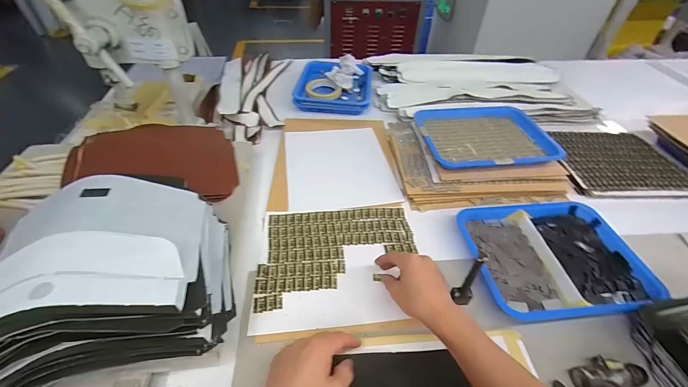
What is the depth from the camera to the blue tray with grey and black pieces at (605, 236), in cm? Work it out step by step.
Edge pixels: (456, 218), (669, 296)
Actual size across the view ≈ 40.0 cm
Size in the image = sqrt((669 - 456)^2 + (296 - 218)^2) = 227 px
Focal length ≈ 310 px
Depth = focal length * actual size / size in the image = 310 * 40.0 / 227 = 54.6 cm
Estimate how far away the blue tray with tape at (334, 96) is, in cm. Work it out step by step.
Edge pixels: (294, 87), (371, 92)
Actual size across the view ≈ 22.9 cm
Size in the image = sqrt((371 - 294)^2 + (92 - 87)^2) = 77 px
Depth = focal length * actual size / size in the image = 310 * 22.9 / 77 = 92.2 cm
